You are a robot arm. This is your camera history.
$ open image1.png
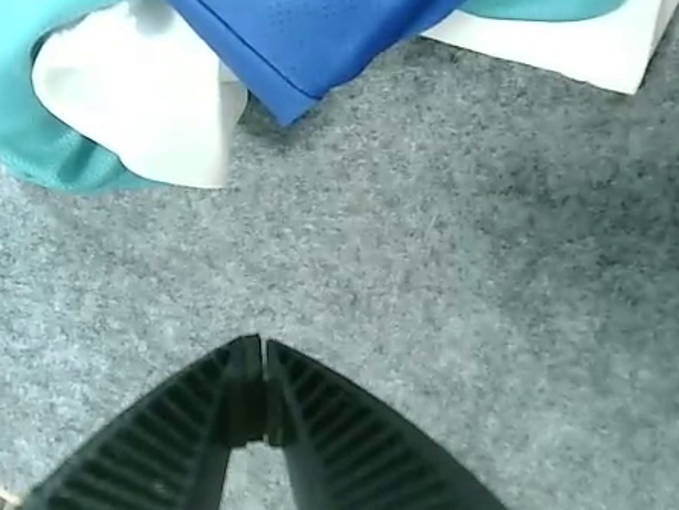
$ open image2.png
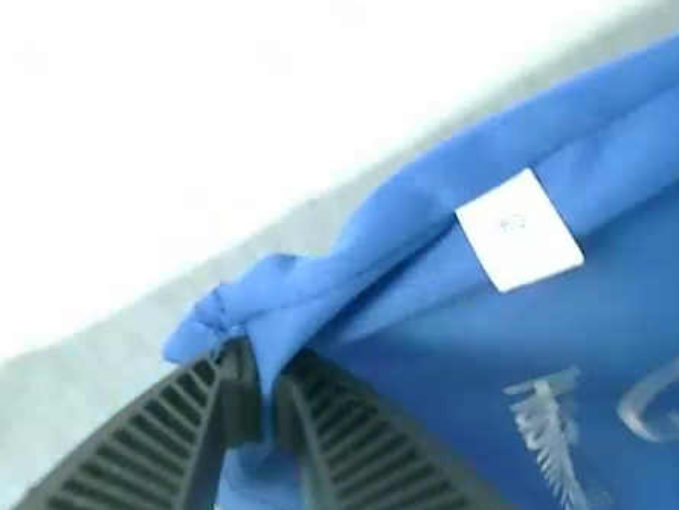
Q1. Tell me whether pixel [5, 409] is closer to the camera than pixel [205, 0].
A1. No

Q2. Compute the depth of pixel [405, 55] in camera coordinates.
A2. 19.8 in

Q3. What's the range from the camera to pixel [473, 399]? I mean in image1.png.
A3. 8.1 in

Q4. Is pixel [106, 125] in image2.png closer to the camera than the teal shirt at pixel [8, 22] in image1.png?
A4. No

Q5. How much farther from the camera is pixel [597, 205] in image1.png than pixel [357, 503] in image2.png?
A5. 4.0 in

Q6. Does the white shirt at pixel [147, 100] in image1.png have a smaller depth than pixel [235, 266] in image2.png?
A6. Yes

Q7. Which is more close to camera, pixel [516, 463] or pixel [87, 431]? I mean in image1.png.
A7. Pixel [516, 463]

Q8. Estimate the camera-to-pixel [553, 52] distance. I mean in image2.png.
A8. 20.8 in

